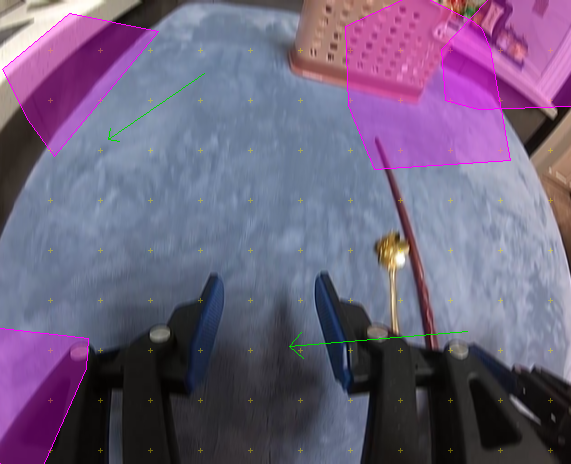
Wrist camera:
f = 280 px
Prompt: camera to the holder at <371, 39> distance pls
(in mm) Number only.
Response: 240

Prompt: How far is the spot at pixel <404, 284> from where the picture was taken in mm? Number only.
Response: 196

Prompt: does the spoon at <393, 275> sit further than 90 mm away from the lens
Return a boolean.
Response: true

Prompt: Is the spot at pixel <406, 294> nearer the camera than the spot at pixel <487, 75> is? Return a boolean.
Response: true

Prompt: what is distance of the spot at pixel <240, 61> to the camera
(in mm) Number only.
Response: 279

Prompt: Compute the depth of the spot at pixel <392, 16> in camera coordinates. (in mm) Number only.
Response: 209

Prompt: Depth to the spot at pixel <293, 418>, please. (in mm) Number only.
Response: 141

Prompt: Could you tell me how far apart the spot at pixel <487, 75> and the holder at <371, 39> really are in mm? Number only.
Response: 688

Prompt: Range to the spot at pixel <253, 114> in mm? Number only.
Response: 241

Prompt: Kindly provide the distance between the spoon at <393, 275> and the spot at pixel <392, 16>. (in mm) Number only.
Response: 254

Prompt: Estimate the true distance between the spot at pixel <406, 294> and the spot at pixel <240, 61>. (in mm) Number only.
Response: 295

